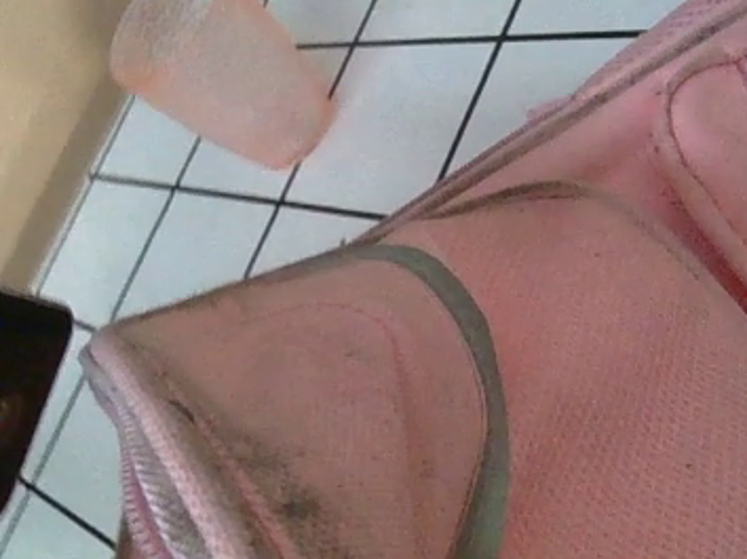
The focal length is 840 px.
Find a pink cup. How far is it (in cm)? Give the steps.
Location: (199, 49)
Edges: (175, 118), (274, 20)
Apparent size = √((274 − 175)² + (118 − 20)²) = 139 px
Actual size ≈ 6.7 cm
Depth = focal length × actual size / apparent size = 840 × 6.7 / 139 = 40.5 cm
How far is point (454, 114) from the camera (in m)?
0.398
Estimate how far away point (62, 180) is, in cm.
61.2
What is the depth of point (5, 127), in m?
0.616
